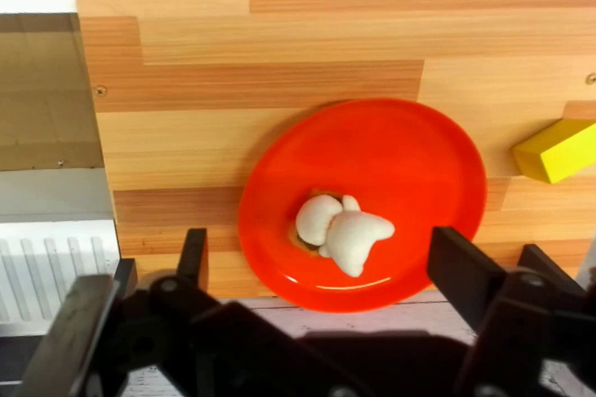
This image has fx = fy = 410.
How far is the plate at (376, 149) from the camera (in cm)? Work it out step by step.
Physical size ≈ 18.0 cm
Opposite edges: (277, 294), (443, 114)
Apparent size = √((443 − 277)² + (294 − 114)²) = 245 px
Distance = focal length × physical size ÷ apparent size = 410 × 18.0 ÷ 245 = 30.1 cm
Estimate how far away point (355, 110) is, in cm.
27.9
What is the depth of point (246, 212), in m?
0.310
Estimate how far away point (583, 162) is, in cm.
24.7
